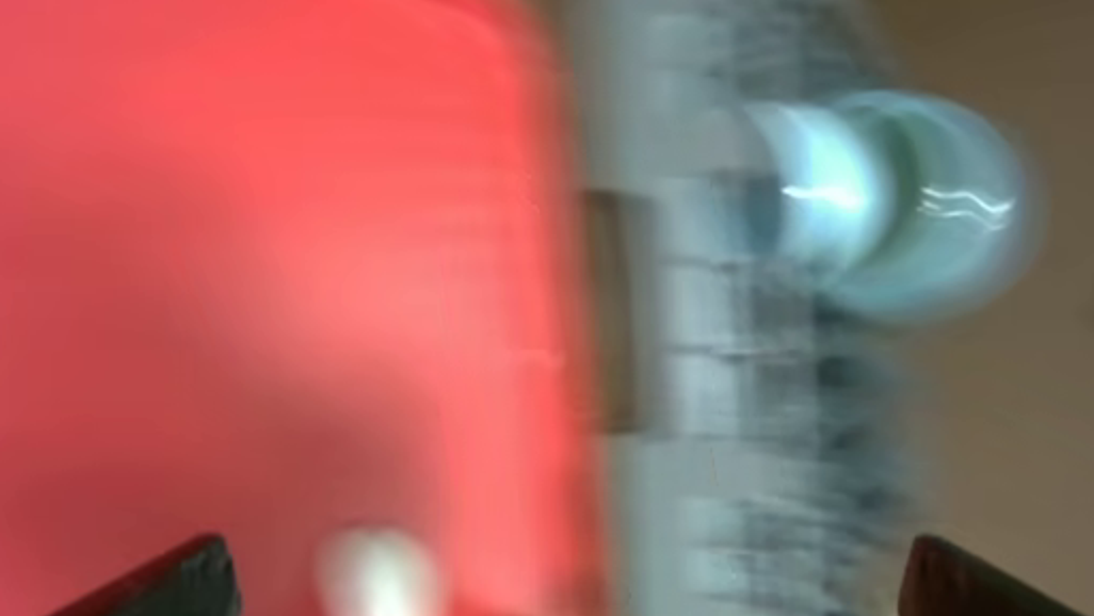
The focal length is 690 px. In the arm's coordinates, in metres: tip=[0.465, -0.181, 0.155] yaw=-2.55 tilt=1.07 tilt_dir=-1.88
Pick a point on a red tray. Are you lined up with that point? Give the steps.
Red tray: pixel (235, 333)
Where the gripper would land if it went straight down: (91, 487)
Error right in the picture ≈ 0.038 m
Error up in the picture ≈ 0.046 m
Picture right, in the arm's axes = (cos(yaw), sin(yaw)) = (cos(-2.55), sin(-2.55)) = (-0.830, -0.558)
Picture up, in the arm's axes = (-sin(yaw), cos(yaw)) = (0.558, -0.830)
Move = error right * picture right + error up * picture up = 0.038 * (-0.830, -0.558) + 0.046 * (0.558, -0.830) = (-0.006, -0.059) m
Goal = tip + move = (0.465, -0.181) + (-0.006, -0.059) = (0.459, -0.240) m
Length of the move = sqrt((-0.006)^2 + (-0.059)^2) = 0.059 m
Lined up (within 0.02 m)? 0.059 >= 0.02, so no
